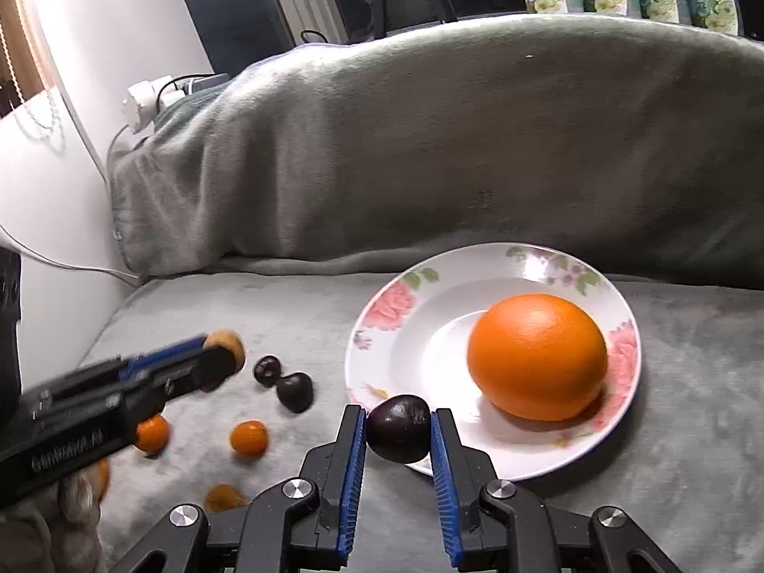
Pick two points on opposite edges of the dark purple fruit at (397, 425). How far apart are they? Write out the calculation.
Physical span ≈ 2.4 cm
Edges: (396, 395), (399, 464)
Span in the image = √((399 − 396)² + (464 − 395)²) = 69 px
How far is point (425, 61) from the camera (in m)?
0.194
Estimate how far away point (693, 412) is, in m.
0.158
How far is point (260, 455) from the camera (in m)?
0.230
